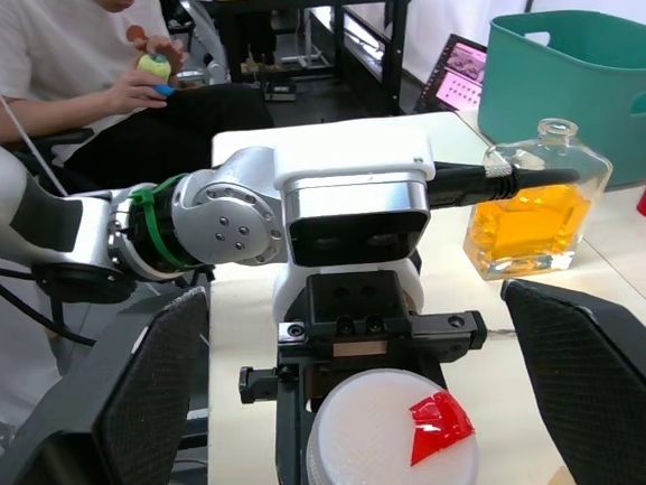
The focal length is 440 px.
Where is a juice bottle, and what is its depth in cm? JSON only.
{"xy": [529, 234], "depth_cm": 38.9}
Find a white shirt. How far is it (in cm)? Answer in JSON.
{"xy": [30, 49], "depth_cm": 90.2}
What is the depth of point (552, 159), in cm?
36.5
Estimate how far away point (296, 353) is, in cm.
14.2
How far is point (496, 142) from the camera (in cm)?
63.0
